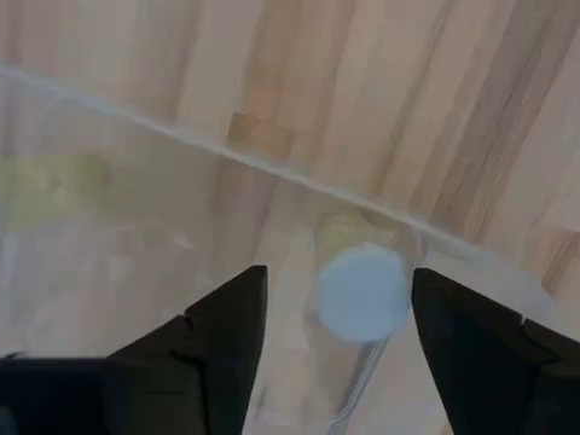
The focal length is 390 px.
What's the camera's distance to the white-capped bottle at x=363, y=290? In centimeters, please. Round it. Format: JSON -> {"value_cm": 10}
